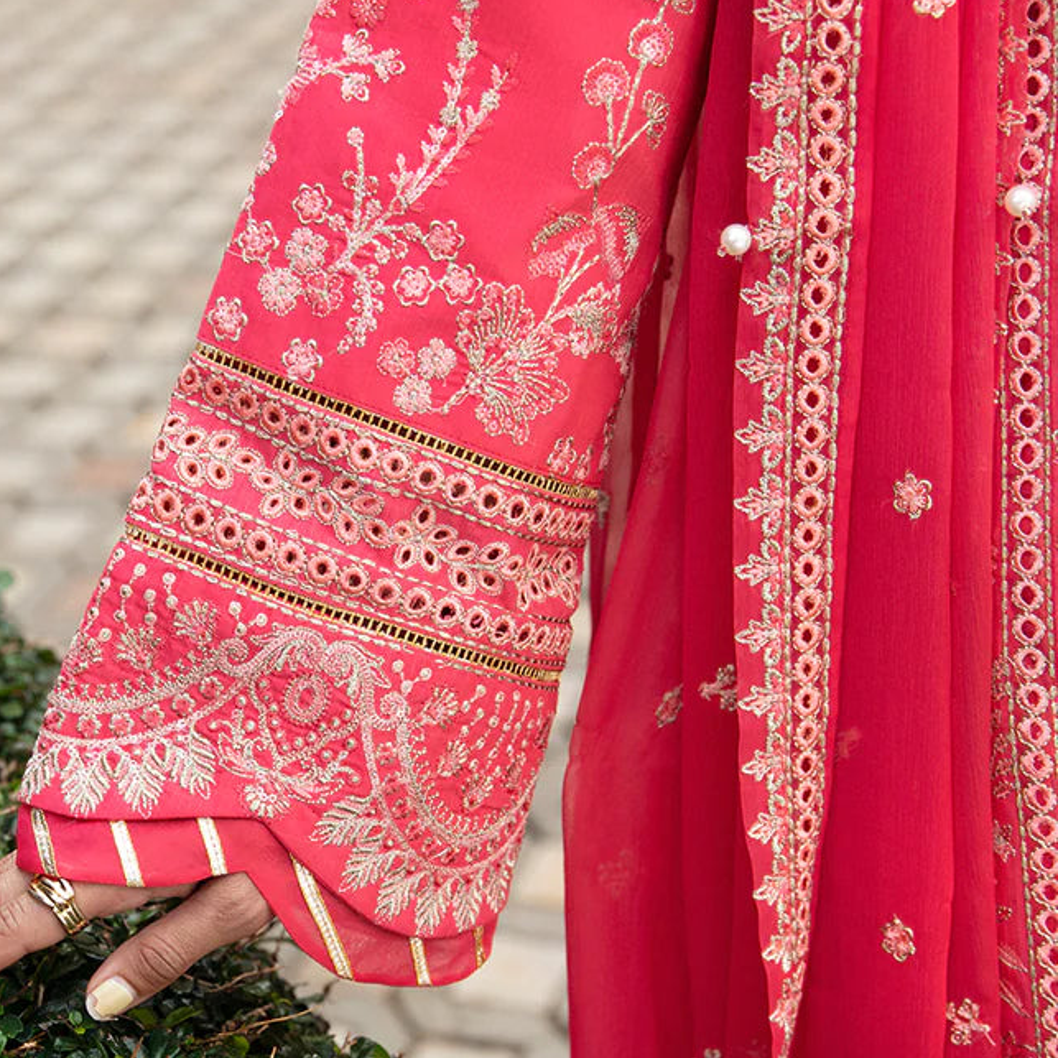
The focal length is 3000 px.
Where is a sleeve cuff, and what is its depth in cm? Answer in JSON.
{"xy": [272, 879], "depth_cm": 110.9}
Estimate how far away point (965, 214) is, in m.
1.097
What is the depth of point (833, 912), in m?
1.175
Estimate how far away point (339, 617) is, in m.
1.106
